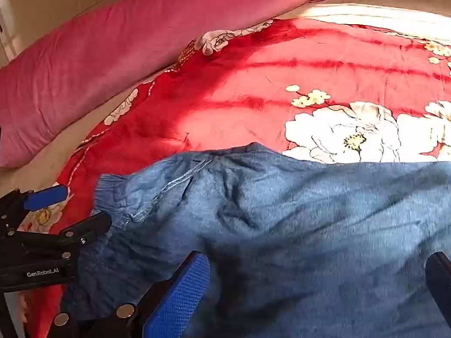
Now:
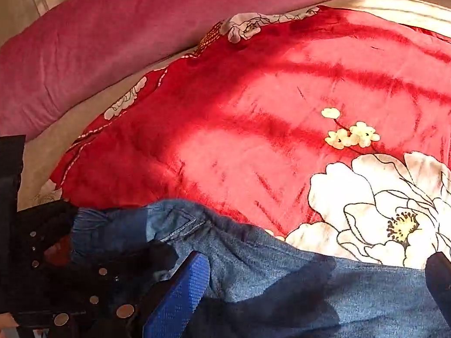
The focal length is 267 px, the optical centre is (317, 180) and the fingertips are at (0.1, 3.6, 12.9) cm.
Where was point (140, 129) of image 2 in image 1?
[144, 122]
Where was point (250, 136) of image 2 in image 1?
[236, 109]
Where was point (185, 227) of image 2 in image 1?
[196, 167]
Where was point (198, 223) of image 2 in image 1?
[208, 158]
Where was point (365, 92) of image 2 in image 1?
[316, 72]
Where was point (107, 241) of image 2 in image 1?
[128, 193]
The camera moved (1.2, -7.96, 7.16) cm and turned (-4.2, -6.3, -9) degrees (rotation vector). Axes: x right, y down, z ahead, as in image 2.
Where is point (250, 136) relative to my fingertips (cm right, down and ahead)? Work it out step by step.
Match in image 1: (236, 109)
Lens distortion: too large to triangulate
Depth by eye ≈ 23.1 cm
Right of the camera ≈ -6.0 cm
Down from the camera ≈ -3.9 cm
From the fingertips = (right, down, depth) - fingertips = (-6.0, -3.9, 23.1) - (0.1, 3.6, 12.9) = (-6.1, -7.5, 10.2) cm
Would the fingertips close on that exact spot? no
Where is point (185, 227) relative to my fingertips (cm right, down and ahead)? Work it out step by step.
Match in image 1: (196, 167)
Lens distortion: too large to triangulate
Depth by eye ≈ 16.5 cm
Right of the camera ≈ -9.1 cm
Down from the camera ≈ 3.2 cm
From the fingertips = (right, down, depth) - fingertips = (-9.1, 3.2, 16.5) - (0.1, 3.6, 12.9) = (-9.2, -0.4, 3.6) cm
Would the fingertips close on that exact spot? no
